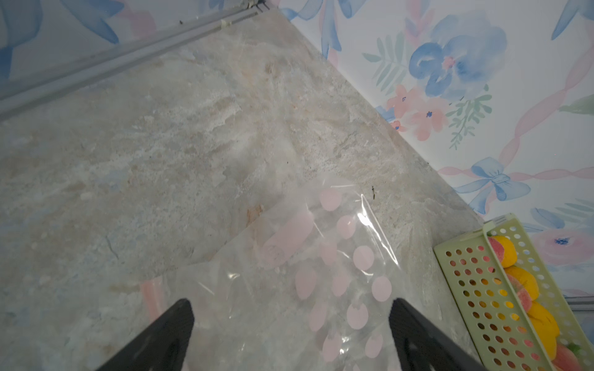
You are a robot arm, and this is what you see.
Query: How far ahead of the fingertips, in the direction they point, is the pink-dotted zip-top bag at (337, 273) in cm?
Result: 12 centimetres.
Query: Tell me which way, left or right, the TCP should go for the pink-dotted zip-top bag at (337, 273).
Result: Right.
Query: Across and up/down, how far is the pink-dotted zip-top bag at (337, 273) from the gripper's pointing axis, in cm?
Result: 5 centimetres to the right, 11 centimetres down.
